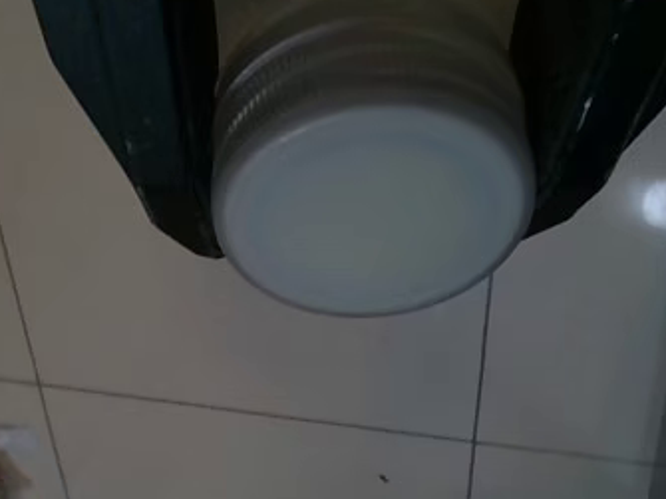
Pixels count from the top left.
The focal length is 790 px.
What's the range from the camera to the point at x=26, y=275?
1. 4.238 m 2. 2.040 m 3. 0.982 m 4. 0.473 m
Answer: 3
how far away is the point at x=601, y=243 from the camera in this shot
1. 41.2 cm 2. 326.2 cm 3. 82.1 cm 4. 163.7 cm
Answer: 3
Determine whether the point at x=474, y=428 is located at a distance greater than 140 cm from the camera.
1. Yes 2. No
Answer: 2
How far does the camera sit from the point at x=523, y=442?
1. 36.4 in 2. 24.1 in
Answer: 1
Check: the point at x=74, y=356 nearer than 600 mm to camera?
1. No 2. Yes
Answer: 1
